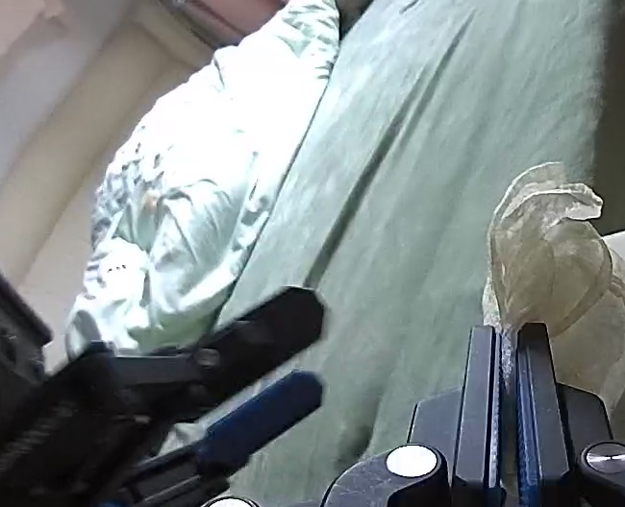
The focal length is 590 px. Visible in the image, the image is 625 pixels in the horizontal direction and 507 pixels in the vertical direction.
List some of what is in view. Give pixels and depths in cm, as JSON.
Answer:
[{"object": "sheer pouch", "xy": [569, 293], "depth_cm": 11.7}]

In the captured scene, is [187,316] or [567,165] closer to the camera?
[567,165]

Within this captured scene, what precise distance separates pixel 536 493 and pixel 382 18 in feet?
4.504

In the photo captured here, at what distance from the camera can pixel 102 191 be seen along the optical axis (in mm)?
1382

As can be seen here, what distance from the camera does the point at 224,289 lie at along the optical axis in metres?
1.044

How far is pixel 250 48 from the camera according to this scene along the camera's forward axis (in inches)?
60.06

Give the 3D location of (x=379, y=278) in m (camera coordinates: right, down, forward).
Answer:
(0.062, 0.024, 0.550)

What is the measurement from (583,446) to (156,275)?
39.28 inches

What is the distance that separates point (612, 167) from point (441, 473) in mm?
396

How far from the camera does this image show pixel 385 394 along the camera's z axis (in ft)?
1.432

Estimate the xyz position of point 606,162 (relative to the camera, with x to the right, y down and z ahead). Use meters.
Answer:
(0.218, -0.067, 0.400)

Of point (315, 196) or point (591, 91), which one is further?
point (315, 196)

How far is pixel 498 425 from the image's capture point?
9.1 cm

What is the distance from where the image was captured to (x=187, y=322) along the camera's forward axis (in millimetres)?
999

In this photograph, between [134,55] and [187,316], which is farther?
[134,55]

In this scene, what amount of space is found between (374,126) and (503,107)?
33.8 centimetres

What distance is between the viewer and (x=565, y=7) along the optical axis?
53.9 cm

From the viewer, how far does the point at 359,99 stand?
101.9 centimetres
